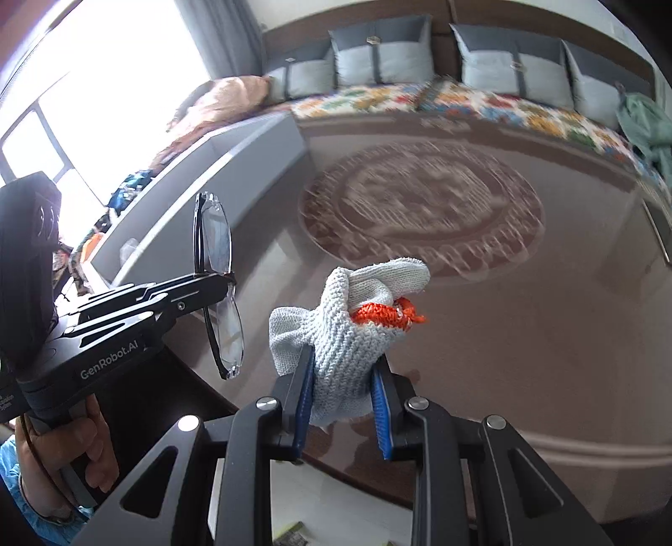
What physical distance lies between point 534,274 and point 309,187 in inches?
14.09

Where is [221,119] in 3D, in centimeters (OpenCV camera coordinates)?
(-64.5, -91.4, 107.2)

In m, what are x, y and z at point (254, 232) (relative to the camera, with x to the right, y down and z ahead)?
(-0.131, -0.086, 0.376)

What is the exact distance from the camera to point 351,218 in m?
0.335

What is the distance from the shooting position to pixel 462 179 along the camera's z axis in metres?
0.331

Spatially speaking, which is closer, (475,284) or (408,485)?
(408,485)

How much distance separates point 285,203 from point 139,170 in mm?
1226

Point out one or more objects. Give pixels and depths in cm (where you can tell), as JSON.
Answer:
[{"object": "orange cuff", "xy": [379, 315], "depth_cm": 10.2}, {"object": "brown glass table", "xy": [525, 336]}]

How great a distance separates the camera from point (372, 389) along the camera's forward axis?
0.101 metres

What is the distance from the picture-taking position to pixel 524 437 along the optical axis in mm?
142

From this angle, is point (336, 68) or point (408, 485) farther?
point (336, 68)

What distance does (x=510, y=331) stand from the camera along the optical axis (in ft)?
0.648

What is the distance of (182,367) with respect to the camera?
0.273 m

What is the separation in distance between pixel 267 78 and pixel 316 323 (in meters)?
1.772

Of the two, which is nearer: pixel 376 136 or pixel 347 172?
pixel 347 172

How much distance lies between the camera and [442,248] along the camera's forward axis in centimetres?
26.9

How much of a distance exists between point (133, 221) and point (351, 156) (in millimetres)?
518

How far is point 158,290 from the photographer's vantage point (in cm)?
14.0
